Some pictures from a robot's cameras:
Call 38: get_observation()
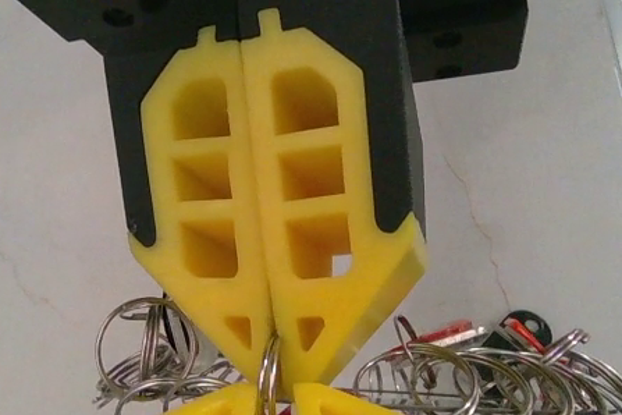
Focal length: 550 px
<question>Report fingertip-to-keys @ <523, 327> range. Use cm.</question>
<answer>19.8 centimetres</answer>
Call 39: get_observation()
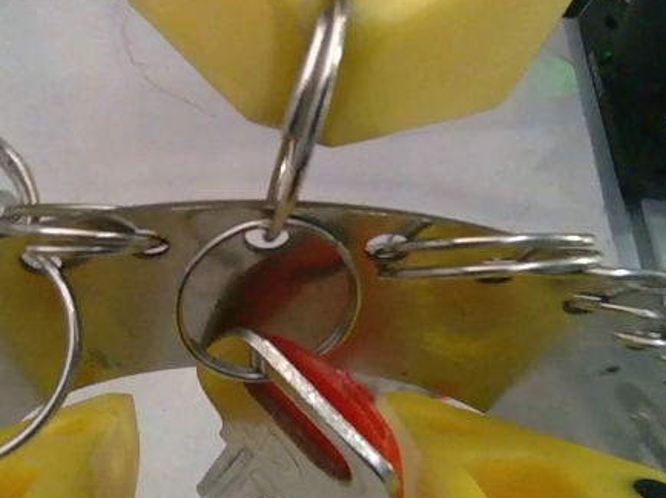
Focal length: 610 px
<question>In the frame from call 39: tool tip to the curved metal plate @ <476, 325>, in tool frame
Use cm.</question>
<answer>3.5 centimetres right, 1.3 centimetres up and 0.8 centimetres forward</answer>
